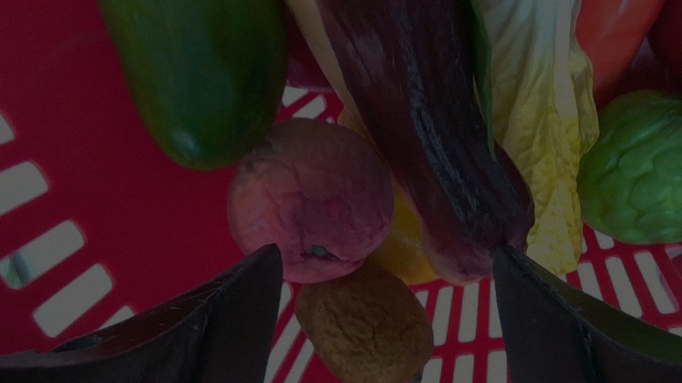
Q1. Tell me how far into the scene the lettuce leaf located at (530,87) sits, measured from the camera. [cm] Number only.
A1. 18.5

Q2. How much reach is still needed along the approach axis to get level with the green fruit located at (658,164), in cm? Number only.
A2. 5.2

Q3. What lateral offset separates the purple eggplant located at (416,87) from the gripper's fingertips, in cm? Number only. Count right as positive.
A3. +0.8

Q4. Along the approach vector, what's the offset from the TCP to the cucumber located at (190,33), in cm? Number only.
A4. 4.1

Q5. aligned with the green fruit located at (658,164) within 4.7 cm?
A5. No.

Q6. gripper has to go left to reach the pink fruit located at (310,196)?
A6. Yes.

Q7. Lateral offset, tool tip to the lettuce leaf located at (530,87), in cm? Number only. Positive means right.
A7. +5.6

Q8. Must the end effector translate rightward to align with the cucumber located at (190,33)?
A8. No.

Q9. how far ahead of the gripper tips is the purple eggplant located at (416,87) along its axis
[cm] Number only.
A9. 1.6

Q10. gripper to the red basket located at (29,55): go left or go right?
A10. left

